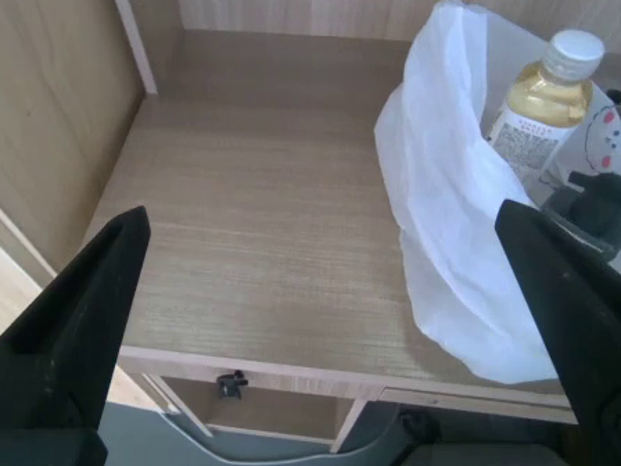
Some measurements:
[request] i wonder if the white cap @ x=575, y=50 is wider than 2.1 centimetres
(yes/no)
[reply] yes
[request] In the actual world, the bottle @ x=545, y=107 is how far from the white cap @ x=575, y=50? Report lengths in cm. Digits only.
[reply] 4
